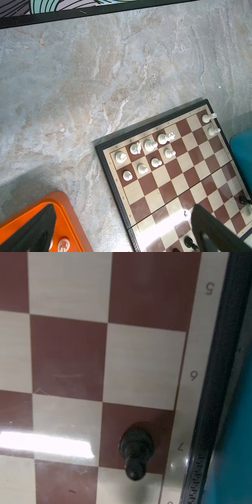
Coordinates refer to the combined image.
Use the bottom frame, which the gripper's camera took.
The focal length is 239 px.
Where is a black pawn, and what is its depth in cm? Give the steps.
Pixel: (135, 447)
Opposite edges: (121, 456), (154, 447)
Size in pixels = sqrt((154 - 121)**2 + (456 - 447)**2) = 34 px
Real size ~ 1.5 cm
Depth = focal length * real size / size in pixels = 239 * 1.5 / 34 = 10.5 cm
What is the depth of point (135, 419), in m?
0.11
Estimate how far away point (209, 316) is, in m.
0.09
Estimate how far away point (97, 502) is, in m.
0.12
